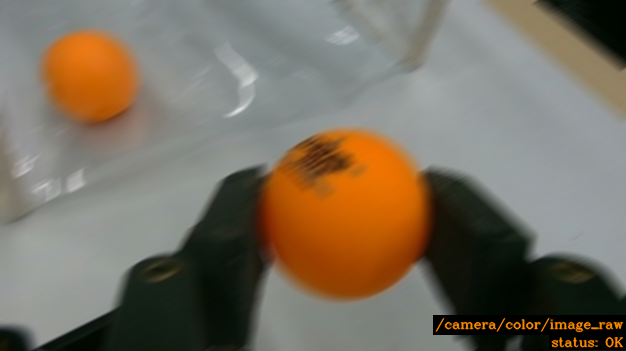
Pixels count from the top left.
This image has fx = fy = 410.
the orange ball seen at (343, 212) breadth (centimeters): 3.2
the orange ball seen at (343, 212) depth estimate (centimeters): 7.0
